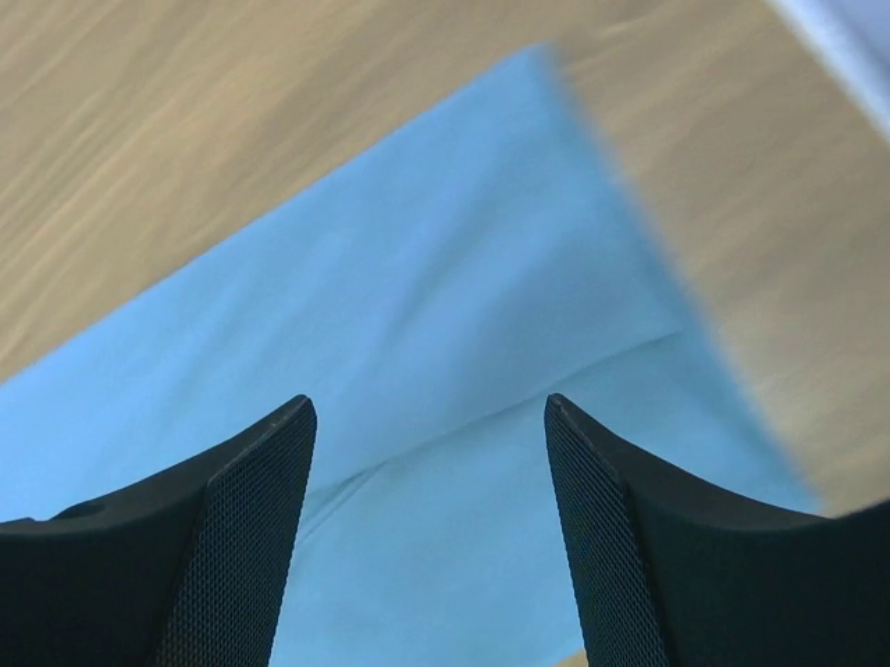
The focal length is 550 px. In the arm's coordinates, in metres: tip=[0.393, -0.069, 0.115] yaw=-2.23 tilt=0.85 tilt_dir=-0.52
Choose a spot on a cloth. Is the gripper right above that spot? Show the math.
Cloth: at (470, 271)
Going straight down, the gripper lands at: (471, 372)
Error right in the image ≈ 0.001 m
Error up in the image ≈ 0.046 m
Image right, in the arm's axes = (cos(yaw), sin(yaw)) = (cos(-2.23), sin(-2.23)) = (-0.612, -0.790)
Image up, in the arm's axes = (-sin(yaw), cos(yaw)) = (0.790, -0.612)
Move = error right * image right + error up * image up = 0.001 * (-0.612, -0.790) + 0.046 * (0.790, -0.612) = (0.036, -0.029) m
New position = tip + move = (0.393, -0.069) + (0.036, -0.029) = (0.429, -0.098) m
Length of the move = sqrt(0.036^2 + (-0.029)^2) = 0.046 m
Lined up (within 0.02 m)? 0.046 >= 0.02, so no
